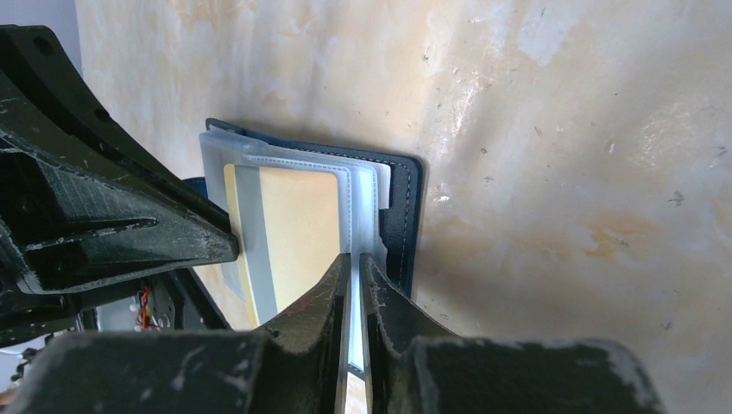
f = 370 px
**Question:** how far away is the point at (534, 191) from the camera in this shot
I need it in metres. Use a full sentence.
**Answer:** The point at (534, 191) lies at roughly 0.104 metres from the camera.

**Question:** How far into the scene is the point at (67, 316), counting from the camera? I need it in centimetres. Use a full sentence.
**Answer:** The point at (67, 316) lies at roughly 33.5 centimetres from the camera.

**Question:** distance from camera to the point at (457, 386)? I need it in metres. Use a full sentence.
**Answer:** The point at (457, 386) sits 0.032 metres from the camera.

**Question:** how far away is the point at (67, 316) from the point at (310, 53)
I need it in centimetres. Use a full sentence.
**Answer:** The distance of the point at (310, 53) from the point at (67, 316) is about 34.5 centimetres.

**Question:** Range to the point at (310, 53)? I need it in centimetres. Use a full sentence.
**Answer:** The distance from the camera to the point at (310, 53) is 16.0 centimetres.

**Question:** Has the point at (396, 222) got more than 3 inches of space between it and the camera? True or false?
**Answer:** true

